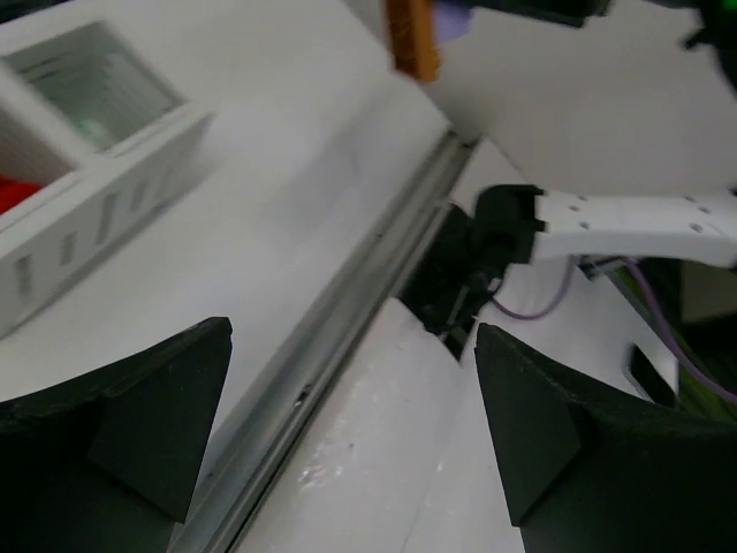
> what is distance of pixel [137, 207] to the camera
[centimetres]
Around 34.4 cm
> what is distance of pixel [590, 517] to the camera
[centimetres]
Around 7.2 cm
> what is distance of pixel [68, 293] to the camera
[centimetres]
Around 34.5 cm
> what is distance of pixel [237, 114] to the camera
[centimetres]
Around 49.5 cm
> what is distance of pixel [40, 241] to the camera
[centimetres]
Around 24.3 cm
